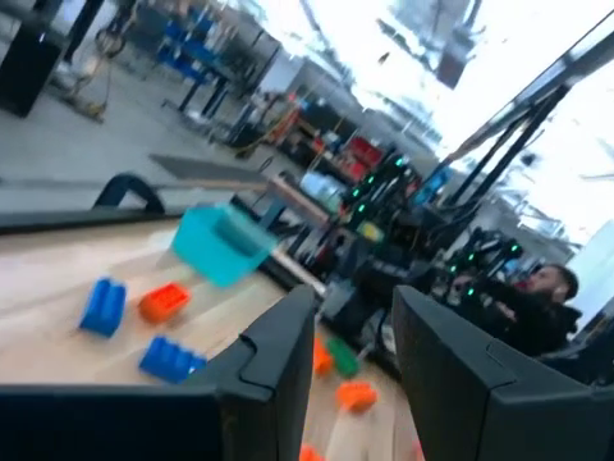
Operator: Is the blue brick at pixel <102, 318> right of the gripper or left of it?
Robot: Should be left.
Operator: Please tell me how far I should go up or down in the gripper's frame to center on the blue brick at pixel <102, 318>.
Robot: For the arm to point straight at the blue brick at pixel <102, 318>, its up/down shift in the gripper frame is 15.4 cm down.
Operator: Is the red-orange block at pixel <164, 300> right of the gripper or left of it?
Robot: Should be left.
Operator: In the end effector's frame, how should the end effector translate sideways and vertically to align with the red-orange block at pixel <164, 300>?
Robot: Shift 19.3 cm to the left and 17.8 cm down.
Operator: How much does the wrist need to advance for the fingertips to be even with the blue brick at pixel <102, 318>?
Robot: 24.4 cm or so.
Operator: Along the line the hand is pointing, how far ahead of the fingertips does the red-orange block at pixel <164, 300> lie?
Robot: About 32.3 cm.
